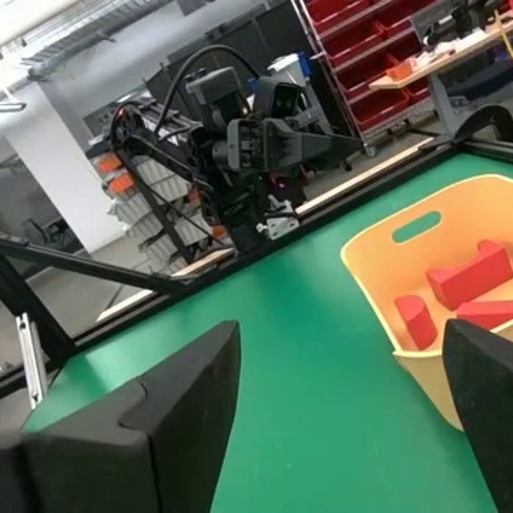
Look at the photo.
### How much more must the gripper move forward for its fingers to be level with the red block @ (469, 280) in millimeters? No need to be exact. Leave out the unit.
240

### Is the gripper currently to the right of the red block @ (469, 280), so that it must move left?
no

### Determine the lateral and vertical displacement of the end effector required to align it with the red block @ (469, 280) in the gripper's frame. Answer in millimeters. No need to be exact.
127 right, 88 down

